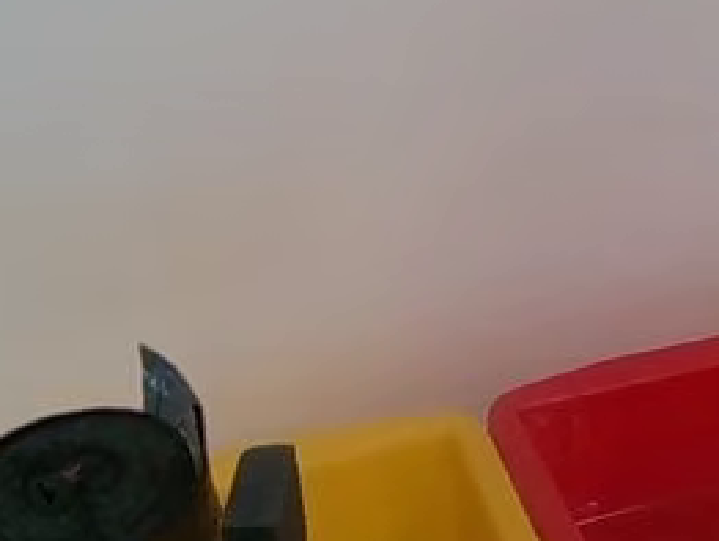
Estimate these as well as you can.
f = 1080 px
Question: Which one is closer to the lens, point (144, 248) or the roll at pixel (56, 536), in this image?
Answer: the roll at pixel (56, 536)

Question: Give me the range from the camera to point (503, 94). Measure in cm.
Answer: 38.4 cm

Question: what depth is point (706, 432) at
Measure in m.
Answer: 0.414 m

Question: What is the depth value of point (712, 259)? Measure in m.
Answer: 0.447 m

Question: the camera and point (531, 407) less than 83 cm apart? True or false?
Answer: true

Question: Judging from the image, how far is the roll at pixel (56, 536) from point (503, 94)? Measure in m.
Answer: 0.231 m

